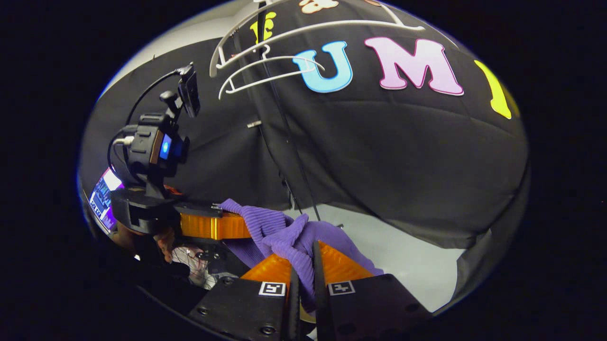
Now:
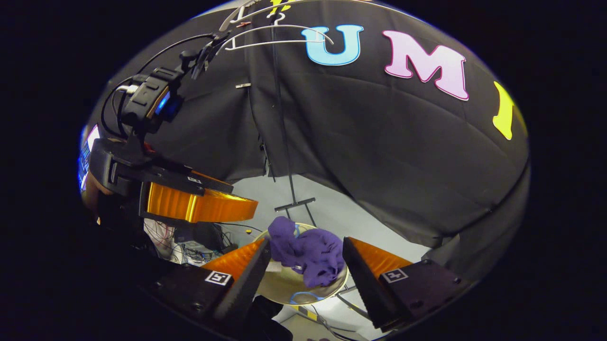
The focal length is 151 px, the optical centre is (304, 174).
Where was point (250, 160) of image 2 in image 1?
[274, 196]
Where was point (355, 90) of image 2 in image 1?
[359, 113]
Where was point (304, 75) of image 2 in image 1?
[308, 106]
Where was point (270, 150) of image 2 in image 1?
[292, 185]
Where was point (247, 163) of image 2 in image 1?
[271, 199]
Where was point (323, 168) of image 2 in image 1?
[346, 194]
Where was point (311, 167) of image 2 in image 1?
[335, 195]
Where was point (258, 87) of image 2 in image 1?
[269, 124]
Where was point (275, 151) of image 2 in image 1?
[297, 183]
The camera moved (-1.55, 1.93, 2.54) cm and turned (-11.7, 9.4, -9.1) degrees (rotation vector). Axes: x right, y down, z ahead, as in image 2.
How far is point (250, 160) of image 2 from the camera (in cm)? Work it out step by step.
Match in image 1: (274, 196)
Lens distortion: small
Without the rotation = (274, 196) rotated by (11.7, -9.4, 9.1) degrees = (247, 158)
Shift in x = 247 − 250 = -3 px, too small to triangulate
Depth by eye ≈ 124.0 cm
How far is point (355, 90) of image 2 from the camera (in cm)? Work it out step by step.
Match in image 1: (359, 113)
Lens distortion: too large to triangulate
Depth by eye ≈ 52.6 cm
